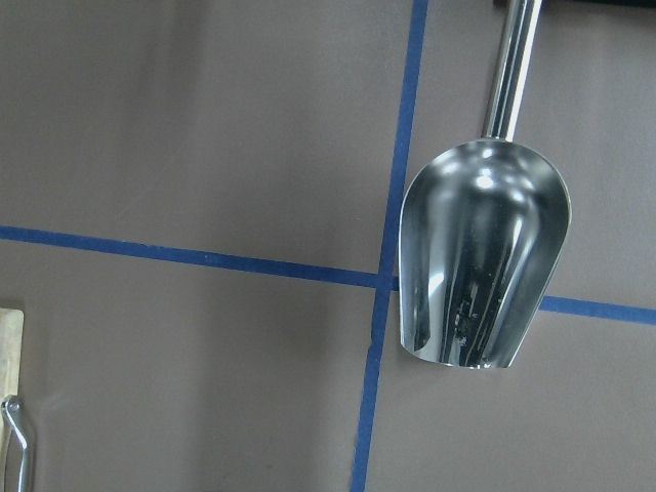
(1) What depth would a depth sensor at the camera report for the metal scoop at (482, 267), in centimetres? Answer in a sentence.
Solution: The camera's distance to the metal scoop at (482, 267) comes out to 29.2 centimeters.
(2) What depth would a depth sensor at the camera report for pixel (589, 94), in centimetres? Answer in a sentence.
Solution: The camera's distance to pixel (589, 94) comes out to 31.3 centimeters.
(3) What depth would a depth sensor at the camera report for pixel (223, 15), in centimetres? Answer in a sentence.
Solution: The camera's distance to pixel (223, 15) comes out to 33.7 centimeters.
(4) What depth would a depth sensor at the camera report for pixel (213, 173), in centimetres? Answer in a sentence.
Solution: The camera's distance to pixel (213, 173) comes out to 33.7 centimeters.
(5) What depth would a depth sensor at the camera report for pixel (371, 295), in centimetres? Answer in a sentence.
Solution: The camera's distance to pixel (371, 295) comes out to 32.7 centimeters.
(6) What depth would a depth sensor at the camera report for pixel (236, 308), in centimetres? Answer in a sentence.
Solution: The camera's distance to pixel (236, 308) comes out to 33.5 centimeters.
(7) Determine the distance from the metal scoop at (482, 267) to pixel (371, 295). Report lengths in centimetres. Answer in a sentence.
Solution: Taking depth into account, the metal scoop at (482, 267) and pixel (371, 295) are 7.7 centimeters apart.
